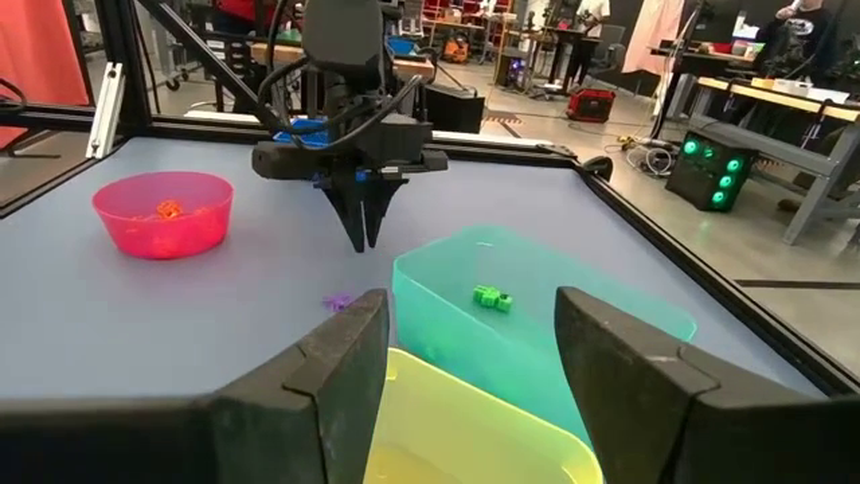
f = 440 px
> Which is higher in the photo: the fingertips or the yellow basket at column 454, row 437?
The fingertips.
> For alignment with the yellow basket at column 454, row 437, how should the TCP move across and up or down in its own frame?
Right by 0.003 m / down by 0.124 m.
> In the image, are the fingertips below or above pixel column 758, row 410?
Above.
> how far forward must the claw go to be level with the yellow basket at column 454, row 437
0.085 m.
